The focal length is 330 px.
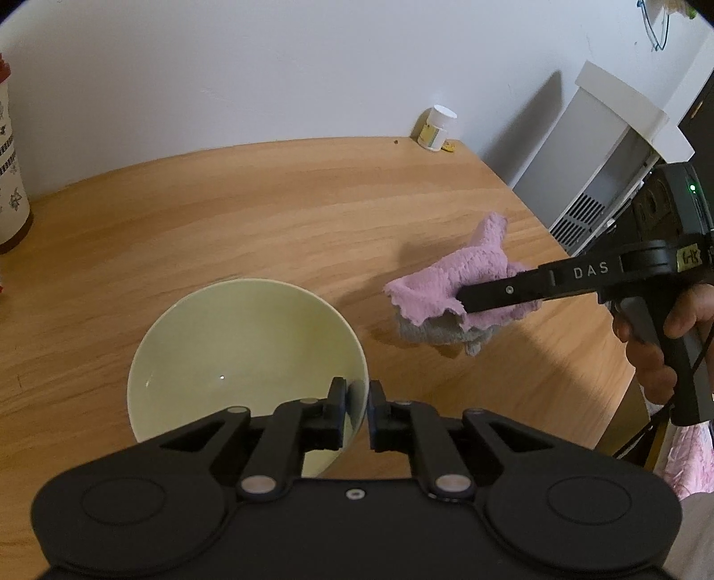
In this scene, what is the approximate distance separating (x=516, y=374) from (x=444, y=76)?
413 millimetres

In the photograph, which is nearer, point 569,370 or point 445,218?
point 569,370

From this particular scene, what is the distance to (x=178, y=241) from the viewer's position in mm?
248

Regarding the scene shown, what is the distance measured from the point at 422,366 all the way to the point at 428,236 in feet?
0.502

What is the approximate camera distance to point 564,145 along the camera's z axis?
48.7 centimetres

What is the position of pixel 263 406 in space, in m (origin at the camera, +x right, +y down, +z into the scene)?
(-0.052, 0.058, 0.178)

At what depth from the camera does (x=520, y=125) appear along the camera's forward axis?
1.874 feet

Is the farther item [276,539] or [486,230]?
[486,230]

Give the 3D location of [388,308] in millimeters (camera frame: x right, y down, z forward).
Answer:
(27, 3, 272)

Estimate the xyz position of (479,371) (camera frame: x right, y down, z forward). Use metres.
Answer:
(0.103, 0.056, 0.260)

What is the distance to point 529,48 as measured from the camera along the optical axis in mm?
384

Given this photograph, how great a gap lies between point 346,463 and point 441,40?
487 mm

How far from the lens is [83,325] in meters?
0.182

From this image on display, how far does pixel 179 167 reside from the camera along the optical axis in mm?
299

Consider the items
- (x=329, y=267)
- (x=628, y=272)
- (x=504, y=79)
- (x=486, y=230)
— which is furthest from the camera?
(x=504, y=79)

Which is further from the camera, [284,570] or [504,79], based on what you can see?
[504,79]

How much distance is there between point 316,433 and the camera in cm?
9.1

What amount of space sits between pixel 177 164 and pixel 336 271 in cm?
21.6

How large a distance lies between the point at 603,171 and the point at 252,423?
2.015ft

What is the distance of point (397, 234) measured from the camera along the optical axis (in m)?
0.328

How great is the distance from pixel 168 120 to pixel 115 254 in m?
0.159

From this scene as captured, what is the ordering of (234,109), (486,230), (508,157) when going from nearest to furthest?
(486,230) < (234,109) < (508,157)

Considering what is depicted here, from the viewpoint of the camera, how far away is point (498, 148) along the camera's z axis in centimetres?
60.8
